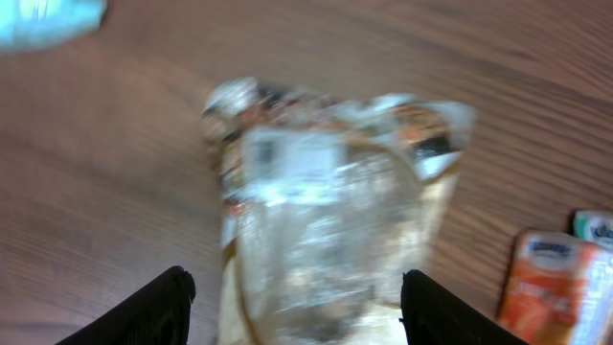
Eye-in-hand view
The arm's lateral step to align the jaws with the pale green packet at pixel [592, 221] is 8.2 inches right.
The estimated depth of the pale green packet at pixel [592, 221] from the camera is 8.8 inches.
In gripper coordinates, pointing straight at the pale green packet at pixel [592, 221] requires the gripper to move down.
